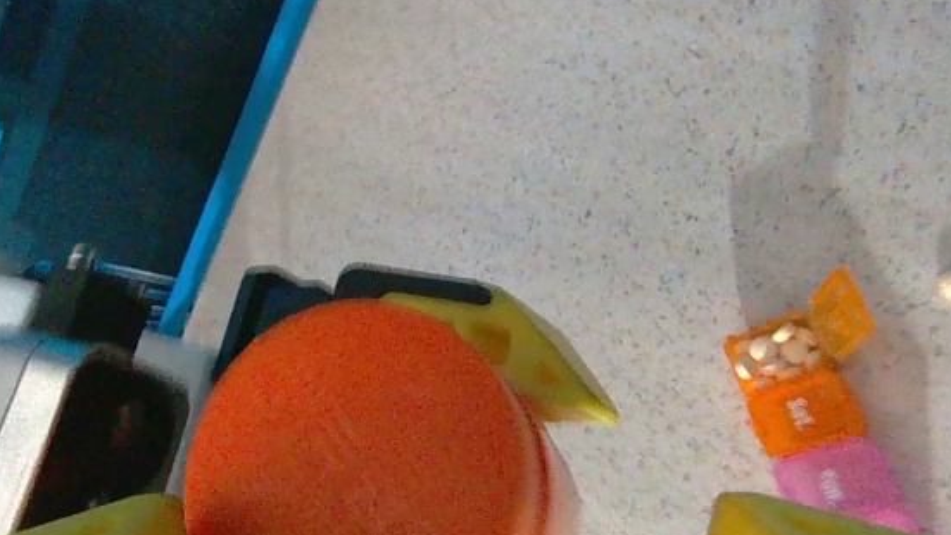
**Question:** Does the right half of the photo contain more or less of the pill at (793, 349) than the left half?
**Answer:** more

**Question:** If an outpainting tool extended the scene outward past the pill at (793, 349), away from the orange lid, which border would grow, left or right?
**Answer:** right

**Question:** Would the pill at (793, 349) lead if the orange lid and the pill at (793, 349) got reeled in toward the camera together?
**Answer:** no

